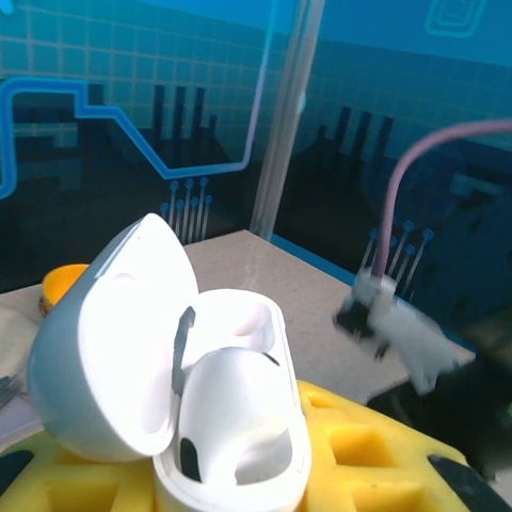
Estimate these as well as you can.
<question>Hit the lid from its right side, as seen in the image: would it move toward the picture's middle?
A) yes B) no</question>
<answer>B</answer>
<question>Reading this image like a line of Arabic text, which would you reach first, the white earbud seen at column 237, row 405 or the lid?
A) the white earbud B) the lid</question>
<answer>A</answer>
